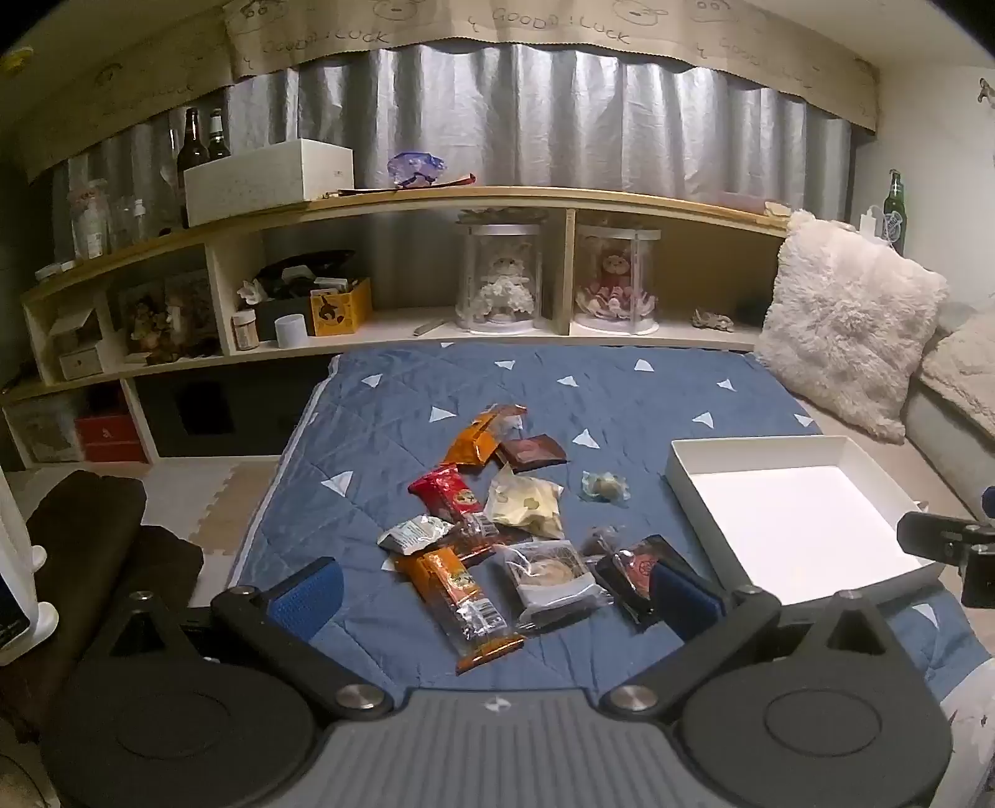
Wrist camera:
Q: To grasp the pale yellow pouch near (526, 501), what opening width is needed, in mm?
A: 78 millimeters wide.
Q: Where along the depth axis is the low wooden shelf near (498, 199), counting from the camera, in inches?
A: 28.3 inches.
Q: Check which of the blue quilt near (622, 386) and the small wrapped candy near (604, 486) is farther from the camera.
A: Farther: the blue quilt
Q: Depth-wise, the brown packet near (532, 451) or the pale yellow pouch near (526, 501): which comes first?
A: That would be the pale yellow pouch.
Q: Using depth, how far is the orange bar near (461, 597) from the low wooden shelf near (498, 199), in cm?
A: roughly 65.9 centimeters
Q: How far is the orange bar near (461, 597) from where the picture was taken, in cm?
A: Around 37.1 centimeters.
